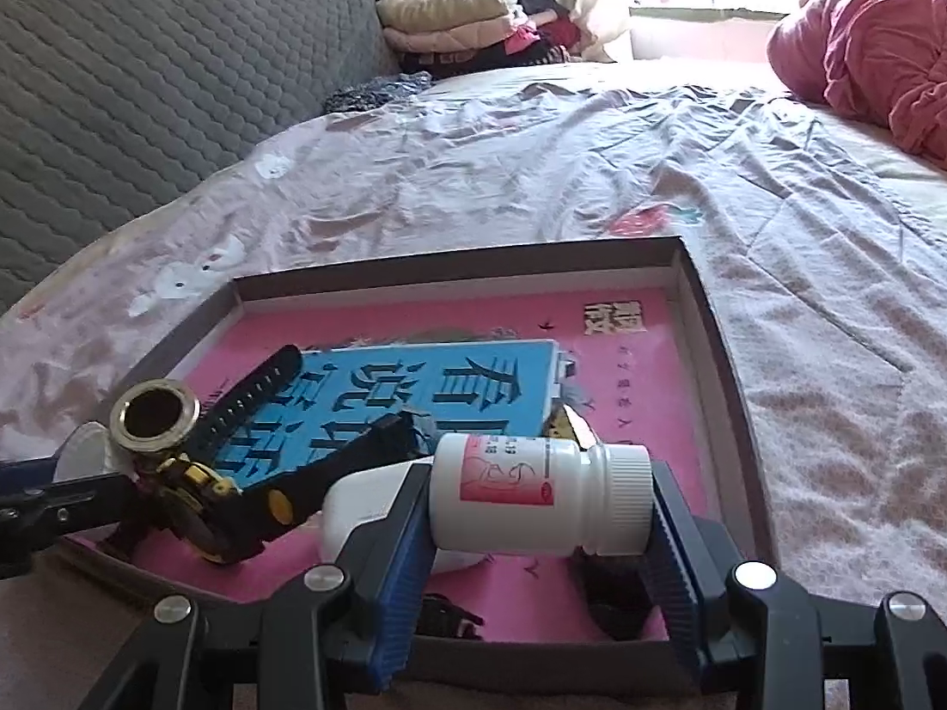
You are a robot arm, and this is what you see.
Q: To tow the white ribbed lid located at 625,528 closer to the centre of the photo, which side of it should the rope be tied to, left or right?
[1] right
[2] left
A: 2
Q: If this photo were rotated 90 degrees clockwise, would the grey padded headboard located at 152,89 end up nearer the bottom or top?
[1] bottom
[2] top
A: 2
